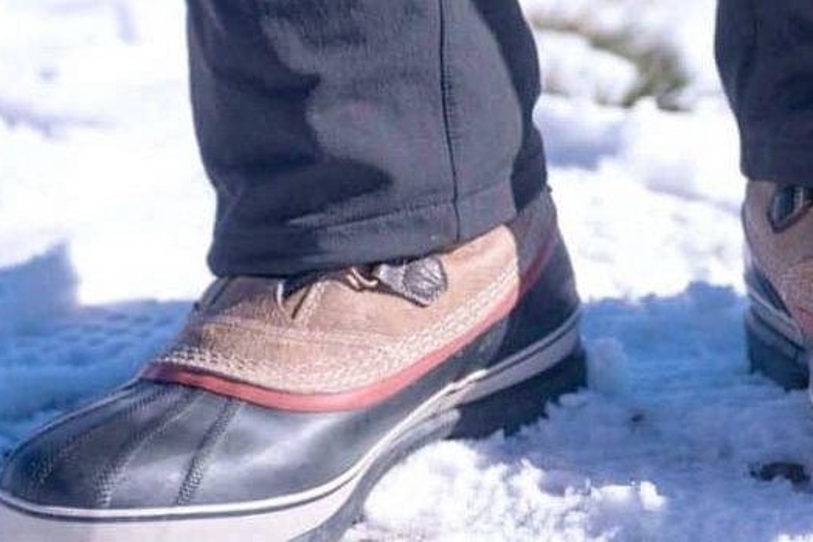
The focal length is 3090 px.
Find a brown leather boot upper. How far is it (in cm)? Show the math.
Location: (354, 322)
Edges: (146, 378), (543, 260)
Apparent size = sqrt((543 - 146)^2 + (378 - 260)^2) = 414 px
Real size: about 18.5 cm
Distance from the camera = focal length * real size / apparent size = 3090 * 18.5 / 414 = 138.1 cm
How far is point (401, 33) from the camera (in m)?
1.362
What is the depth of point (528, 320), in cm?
146.9
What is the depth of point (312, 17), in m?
1.348
